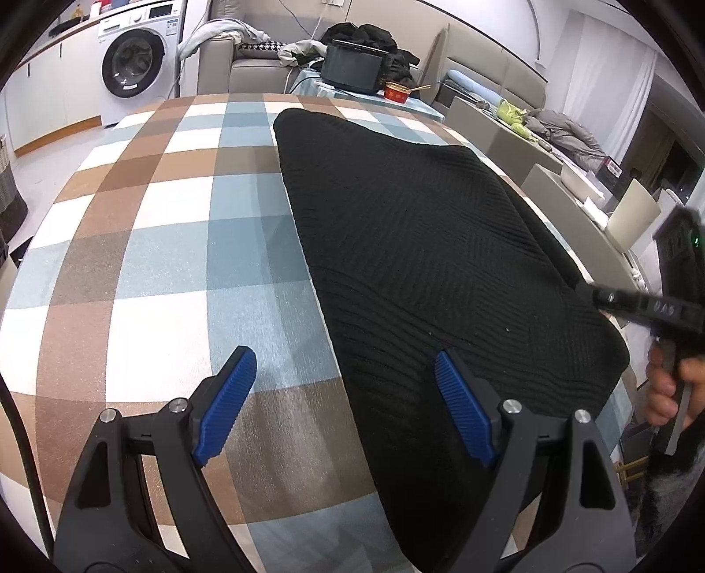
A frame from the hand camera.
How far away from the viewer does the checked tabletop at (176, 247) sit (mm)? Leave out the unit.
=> 182
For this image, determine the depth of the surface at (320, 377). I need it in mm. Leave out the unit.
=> 150
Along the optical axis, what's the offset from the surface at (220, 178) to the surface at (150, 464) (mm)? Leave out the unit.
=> -156
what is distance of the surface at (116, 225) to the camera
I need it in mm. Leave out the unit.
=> 179
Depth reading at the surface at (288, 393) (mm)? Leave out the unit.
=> 140
